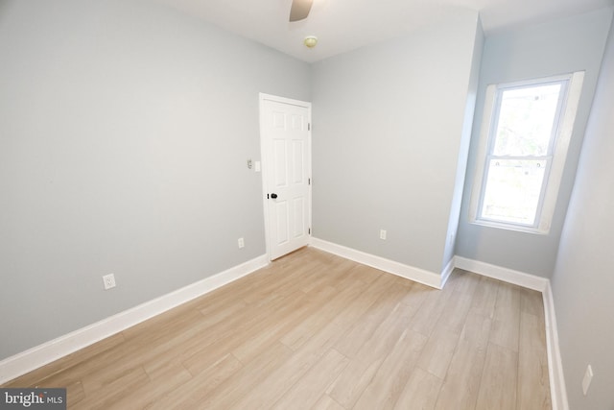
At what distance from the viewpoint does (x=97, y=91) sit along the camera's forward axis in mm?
1619

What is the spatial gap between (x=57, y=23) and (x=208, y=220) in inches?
66.7

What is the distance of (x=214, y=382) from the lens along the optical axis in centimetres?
150

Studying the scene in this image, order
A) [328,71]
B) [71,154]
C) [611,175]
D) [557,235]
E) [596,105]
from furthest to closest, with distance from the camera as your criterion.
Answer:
[328,71], [557,235], [596,105], [71,154], [611,175]

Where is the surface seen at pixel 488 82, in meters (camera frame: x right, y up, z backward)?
(1.93, 1.30, -2.42)

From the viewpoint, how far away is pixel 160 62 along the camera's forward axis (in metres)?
1.88

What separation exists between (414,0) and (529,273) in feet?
9.46

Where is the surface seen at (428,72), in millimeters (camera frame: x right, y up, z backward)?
(1194, 1303, -2242)

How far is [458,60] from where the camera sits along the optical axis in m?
2.07

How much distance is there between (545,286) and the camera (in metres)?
2.36

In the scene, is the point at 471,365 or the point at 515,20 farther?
the point at 515,20

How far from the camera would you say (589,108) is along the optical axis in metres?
2.02

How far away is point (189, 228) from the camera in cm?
223

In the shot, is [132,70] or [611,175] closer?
[611,175]

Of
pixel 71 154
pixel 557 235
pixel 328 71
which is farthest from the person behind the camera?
pixel 328 71

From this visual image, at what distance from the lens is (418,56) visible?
2273mm

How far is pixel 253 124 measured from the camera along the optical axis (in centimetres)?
258

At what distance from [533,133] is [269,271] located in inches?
129

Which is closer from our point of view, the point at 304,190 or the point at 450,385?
the point at 450,385

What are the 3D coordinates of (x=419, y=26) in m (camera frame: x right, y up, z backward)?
(1.07, 1.70, -2.17)

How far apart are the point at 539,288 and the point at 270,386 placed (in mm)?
2865

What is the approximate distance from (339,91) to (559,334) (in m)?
3.02

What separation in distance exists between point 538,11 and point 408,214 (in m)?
2.02
